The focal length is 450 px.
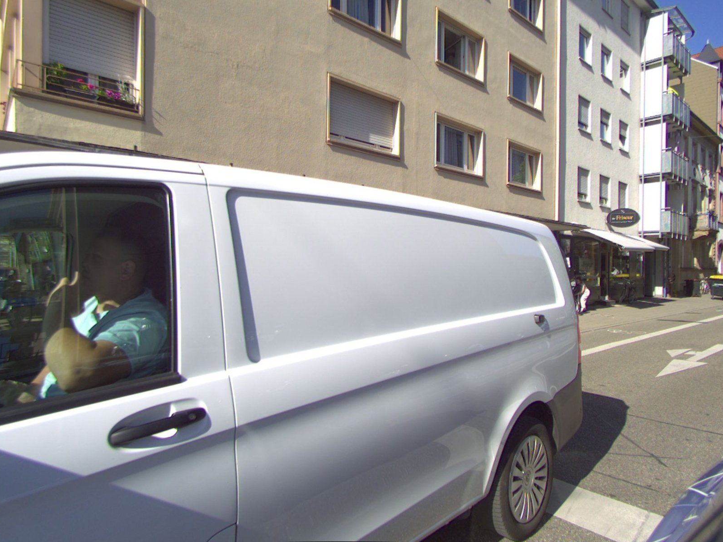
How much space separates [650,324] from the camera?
13449 millimetres

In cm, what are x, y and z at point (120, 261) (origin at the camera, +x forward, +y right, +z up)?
(140, -77, 3)

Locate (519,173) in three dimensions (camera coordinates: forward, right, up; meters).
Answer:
(15.91, 5.50, 3.29)

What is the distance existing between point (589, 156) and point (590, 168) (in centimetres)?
55

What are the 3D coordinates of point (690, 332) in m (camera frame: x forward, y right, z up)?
(11.66, 8.22, -1.48)

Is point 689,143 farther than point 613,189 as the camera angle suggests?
Yes

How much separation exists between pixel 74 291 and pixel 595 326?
13.6 meters

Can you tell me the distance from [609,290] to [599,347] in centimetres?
1313

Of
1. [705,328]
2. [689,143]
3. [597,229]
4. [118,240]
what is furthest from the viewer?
[689,143]

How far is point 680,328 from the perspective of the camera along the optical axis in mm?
12447

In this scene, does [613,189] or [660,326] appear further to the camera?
[613,189]

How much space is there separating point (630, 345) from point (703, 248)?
2766 cm

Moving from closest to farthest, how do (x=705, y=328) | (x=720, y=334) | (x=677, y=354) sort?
(x=677, y=354) < (x=720, y=334) < (x=705, y=328)

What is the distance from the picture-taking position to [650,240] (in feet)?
66.7

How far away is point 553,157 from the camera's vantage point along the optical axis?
54.7 feet

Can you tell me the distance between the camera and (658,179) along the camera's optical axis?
22698mm

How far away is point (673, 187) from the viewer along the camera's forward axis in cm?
2498

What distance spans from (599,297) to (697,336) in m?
8.88

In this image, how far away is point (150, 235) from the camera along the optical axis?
1.45 m

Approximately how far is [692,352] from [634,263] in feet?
51.2

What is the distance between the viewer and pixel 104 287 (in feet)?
4.67

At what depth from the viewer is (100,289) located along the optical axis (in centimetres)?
136

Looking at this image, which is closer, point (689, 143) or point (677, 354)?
point (677, 354)
